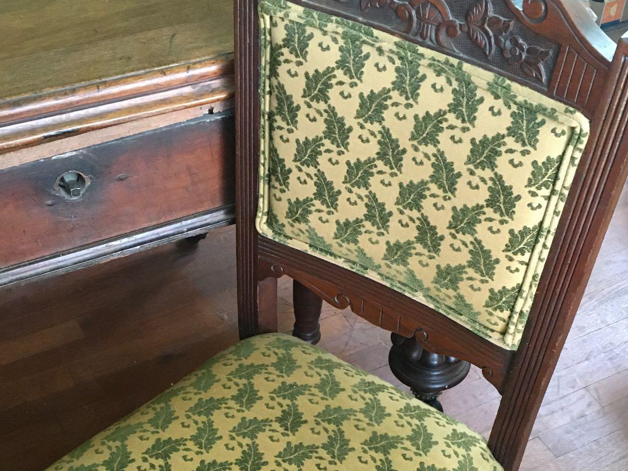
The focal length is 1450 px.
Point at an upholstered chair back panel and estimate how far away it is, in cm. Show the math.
Location: (410, 164)
Edge pixels: (263, 57), (541, 261)
Apparent size = √((541 - 263)² + (261 - 57)²) = 345 px
Actual size ≈ 35.7 cm
Distance = focal length · actual size / apparent size = 1450 · 35.7 / 345 = 150.0 cm
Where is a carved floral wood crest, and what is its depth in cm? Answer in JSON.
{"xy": [434, 1], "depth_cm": 140.1}
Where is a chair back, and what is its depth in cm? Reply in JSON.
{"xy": [429, 132], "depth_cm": 146.3}
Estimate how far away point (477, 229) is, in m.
1.502
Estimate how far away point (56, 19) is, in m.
1.645
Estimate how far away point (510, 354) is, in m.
1.609
